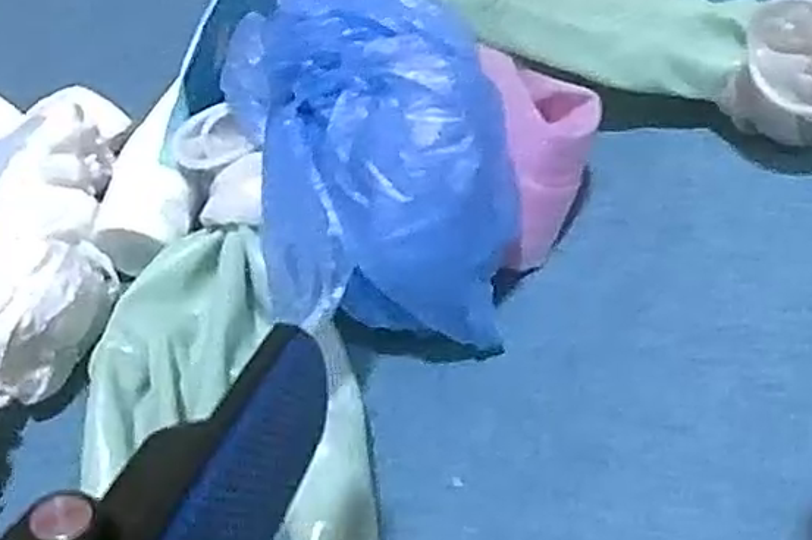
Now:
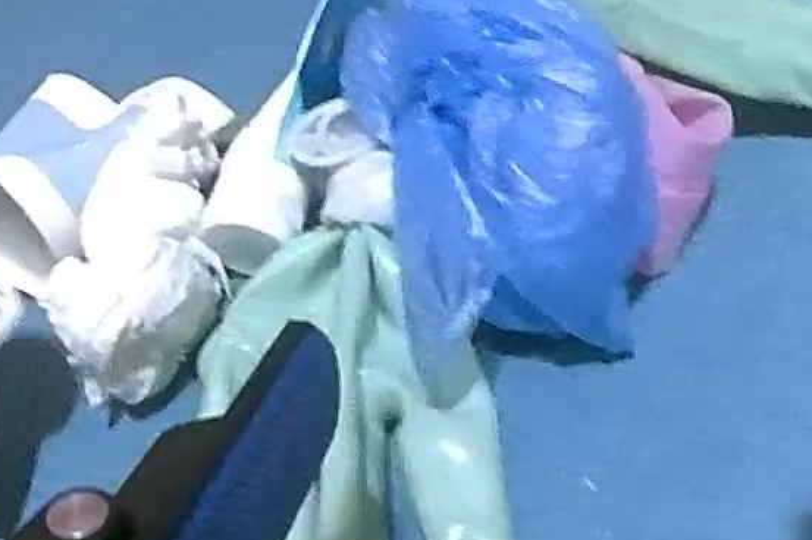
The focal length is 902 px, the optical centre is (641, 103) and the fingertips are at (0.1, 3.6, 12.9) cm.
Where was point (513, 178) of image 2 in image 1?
[368, 176]
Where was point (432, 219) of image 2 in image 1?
[294, 219]
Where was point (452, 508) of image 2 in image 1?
[315, 504]
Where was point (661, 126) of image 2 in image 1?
[523, 121]
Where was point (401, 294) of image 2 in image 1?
[269, 293]
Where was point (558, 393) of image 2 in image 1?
[429, 391]
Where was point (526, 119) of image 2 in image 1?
[381, 117]
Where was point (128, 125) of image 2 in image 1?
[28, 134]
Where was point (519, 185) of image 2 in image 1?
[374, 183]
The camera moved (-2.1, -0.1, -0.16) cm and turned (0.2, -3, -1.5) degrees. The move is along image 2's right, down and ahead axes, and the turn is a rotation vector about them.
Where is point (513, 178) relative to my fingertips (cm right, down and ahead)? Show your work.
Same point in image 1: (368, 176)
Lens distortion: too large to triangulate
Estimated depth ~ 18.6 cm
Right of the camera = (x - centre x) * depth / focal length = (513 - 641) * 18.6 / 902 = -2.6 cm
Down from the camera = (y - centre y) * depth / focal length = (178 - 103) * 18.6 / 902 = 1.5 cm
Offset = (right, down, depth) - fingertips = (-2.6, 1.5, 18.6) - (0.1, 3.6, 12.9) = (-2.7, -2.1, 5.7) cm
Between the fingers? no
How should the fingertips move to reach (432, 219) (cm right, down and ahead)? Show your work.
Same point in image 1: (294, 219)
Lens distortion: too large to triangulate
Estimated depth ~ 18.8 cm
Right of the camera ~ -4.5 cm
Down from the camera ~ 2.5 cm
Offset = (right, down, depth) - fingertips = (-4.5, 2.5, 18.8) - (0.1, 3.6, 12.9) = (-4.6, -1.1, 5.9) cm
Between the fingers? no
